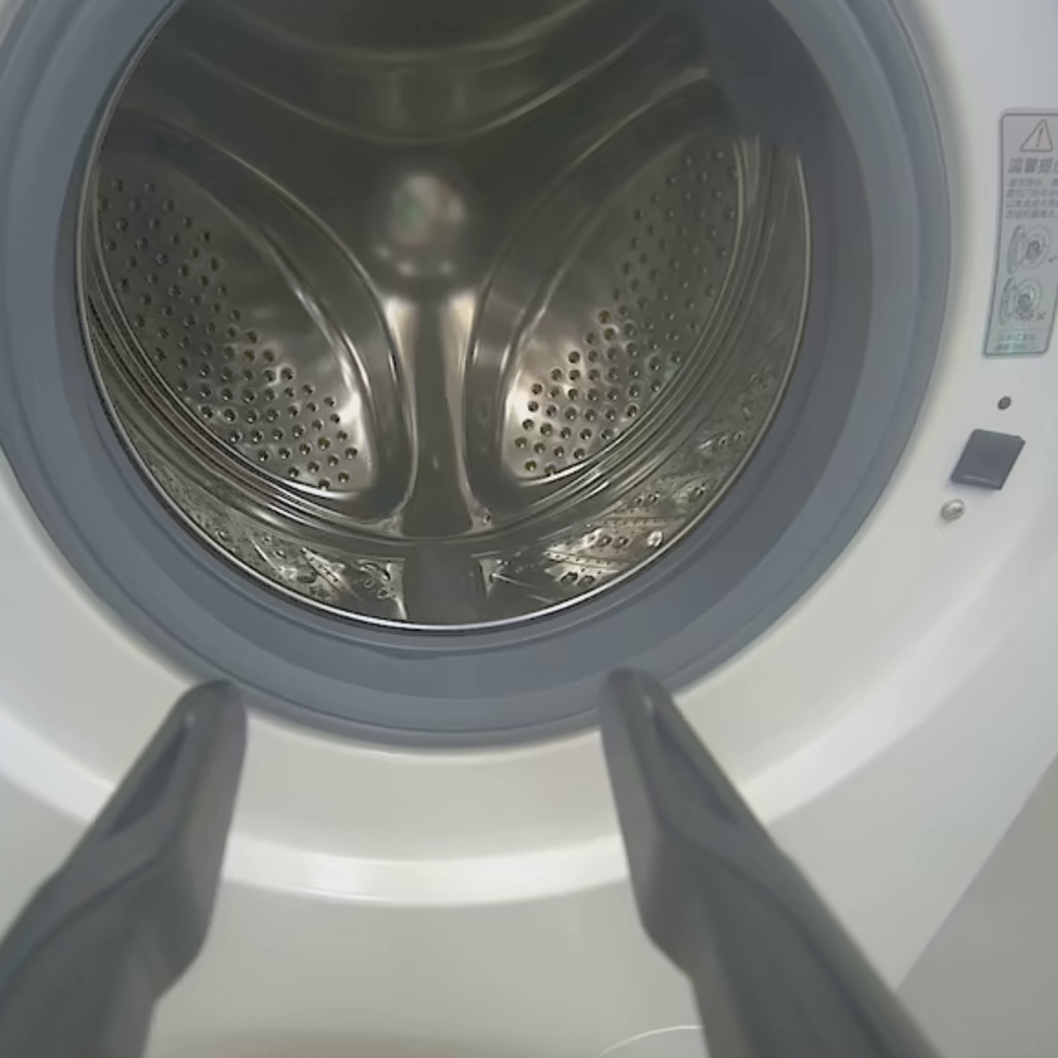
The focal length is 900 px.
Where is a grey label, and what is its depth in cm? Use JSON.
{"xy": [1038, 131], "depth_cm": 26.8}
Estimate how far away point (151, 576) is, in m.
0.317
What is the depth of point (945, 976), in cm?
66.5
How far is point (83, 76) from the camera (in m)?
0.237
